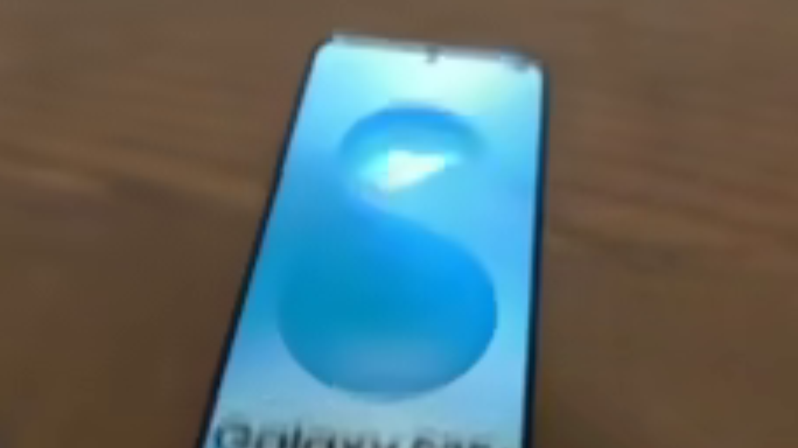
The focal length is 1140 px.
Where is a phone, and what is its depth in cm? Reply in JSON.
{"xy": [365, 428], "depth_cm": 26.3}
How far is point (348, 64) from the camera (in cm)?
35.5
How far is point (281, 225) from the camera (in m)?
0.306
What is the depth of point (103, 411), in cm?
26.7
